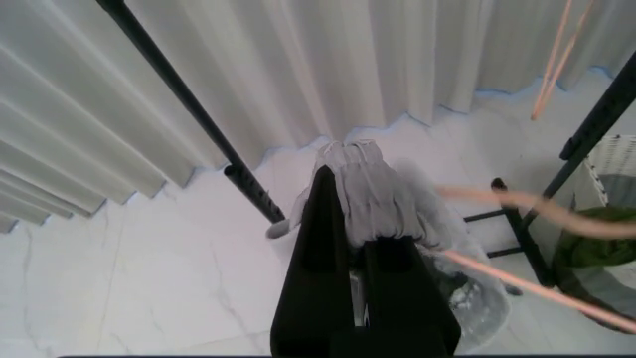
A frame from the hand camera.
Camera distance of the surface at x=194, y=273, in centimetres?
The surface at x=194, y=273 sits about 135.1 cm away.
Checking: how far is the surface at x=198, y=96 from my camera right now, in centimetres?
Around 115.4 cm.
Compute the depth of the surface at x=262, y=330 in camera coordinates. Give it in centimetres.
It's 116.9 cm away.
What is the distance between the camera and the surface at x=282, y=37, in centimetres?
I'd say 107.0 cm.
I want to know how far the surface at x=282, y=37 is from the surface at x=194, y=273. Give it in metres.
approx 0.993 m
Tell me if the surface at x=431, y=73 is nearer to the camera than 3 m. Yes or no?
yes
